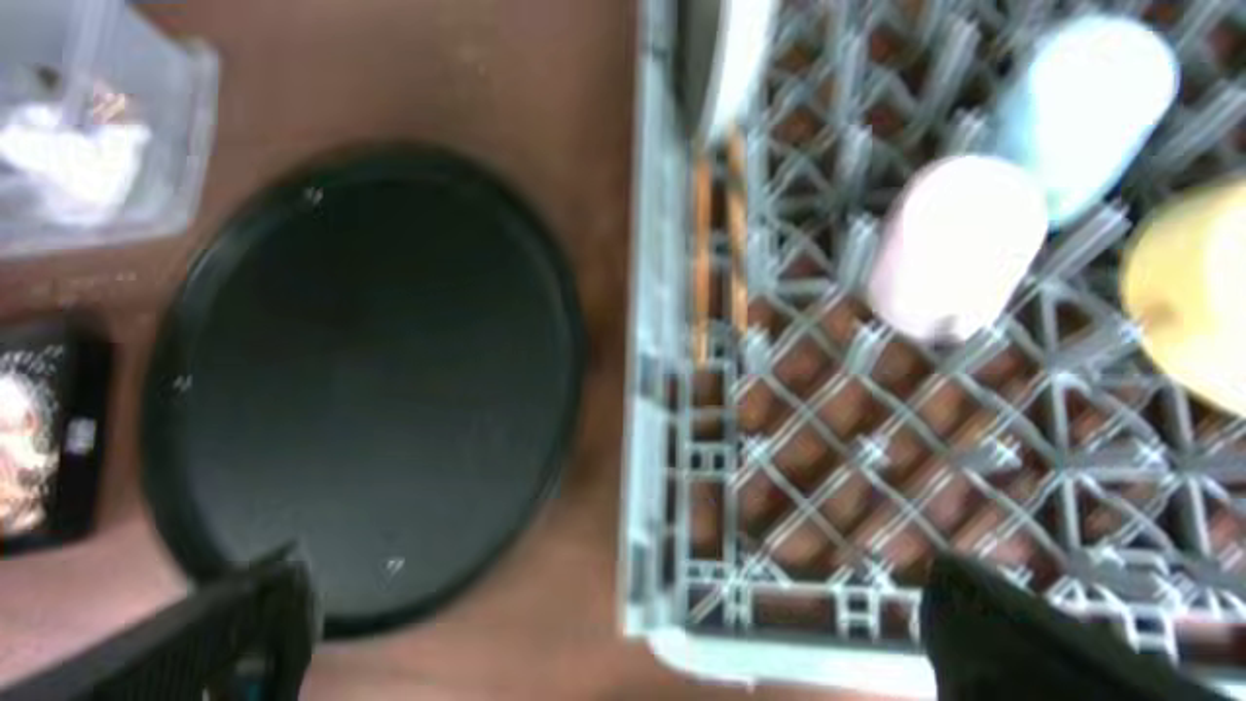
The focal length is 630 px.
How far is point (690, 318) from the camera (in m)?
0.39
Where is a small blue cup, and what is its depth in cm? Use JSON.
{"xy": [1087, 96], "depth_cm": 27.7}
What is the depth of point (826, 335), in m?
0.38
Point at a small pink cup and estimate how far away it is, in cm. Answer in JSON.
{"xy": [958, 246], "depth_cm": 27.7}
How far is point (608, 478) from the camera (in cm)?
40.3
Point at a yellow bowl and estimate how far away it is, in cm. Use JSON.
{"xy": [1198, 273], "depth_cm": 27.1}
